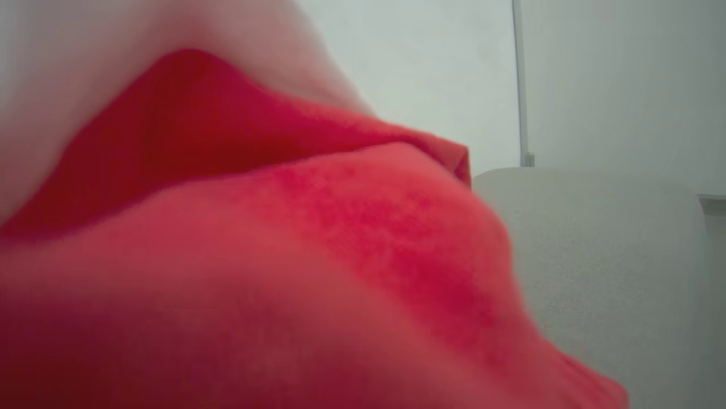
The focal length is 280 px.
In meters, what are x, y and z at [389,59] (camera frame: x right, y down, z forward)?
(0.058, -0.371, 0.617)

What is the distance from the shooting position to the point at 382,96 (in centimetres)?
61.8

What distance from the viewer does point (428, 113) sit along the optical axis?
2.339 ft

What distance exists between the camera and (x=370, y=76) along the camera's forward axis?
593mm

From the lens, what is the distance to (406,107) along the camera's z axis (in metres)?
0.669

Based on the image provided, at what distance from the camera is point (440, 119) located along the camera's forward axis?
2.383 ft

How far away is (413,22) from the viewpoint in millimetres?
623

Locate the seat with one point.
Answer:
(595, 255)

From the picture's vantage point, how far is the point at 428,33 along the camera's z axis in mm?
642

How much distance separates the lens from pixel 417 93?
670 mm

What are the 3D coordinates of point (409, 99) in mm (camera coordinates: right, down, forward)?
(110, -302, 665)
